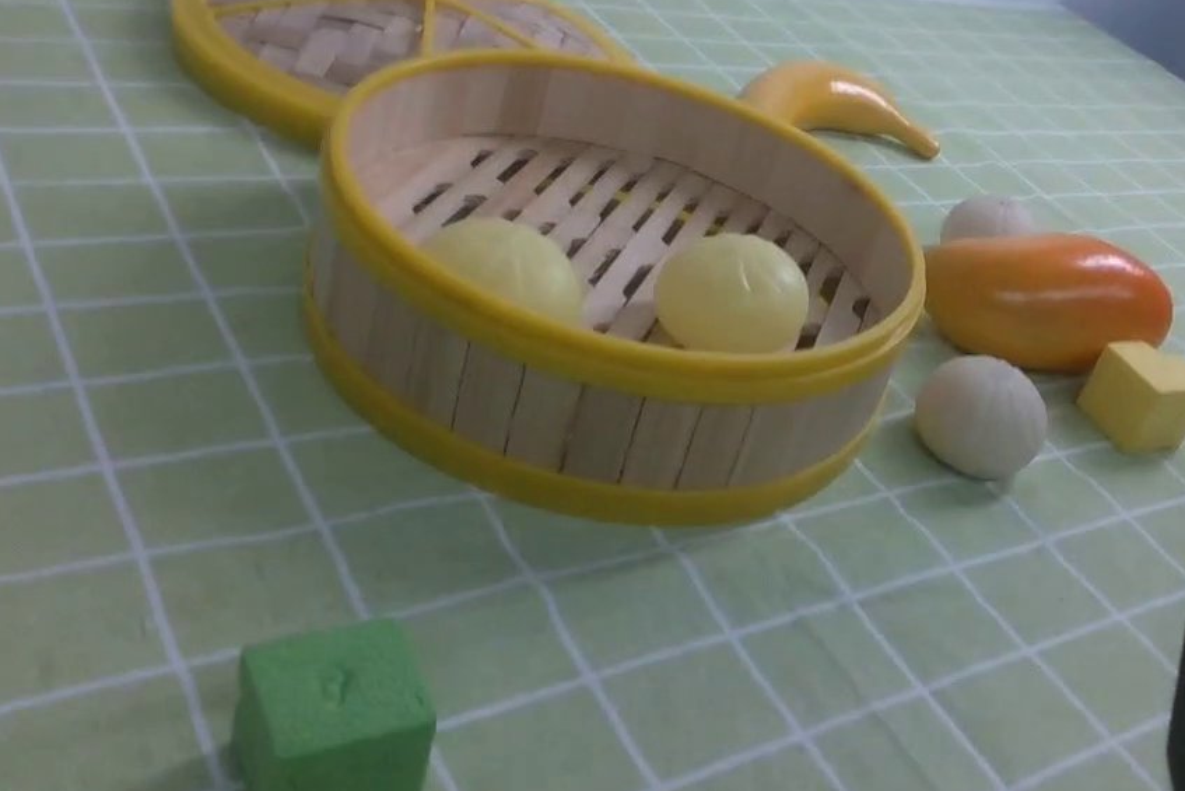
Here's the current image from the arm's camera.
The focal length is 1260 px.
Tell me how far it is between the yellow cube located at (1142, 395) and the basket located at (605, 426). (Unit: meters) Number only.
0.250
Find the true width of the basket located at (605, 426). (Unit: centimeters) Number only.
19.4
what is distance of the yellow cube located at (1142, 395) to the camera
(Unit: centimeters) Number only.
52.9
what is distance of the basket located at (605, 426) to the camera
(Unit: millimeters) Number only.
385
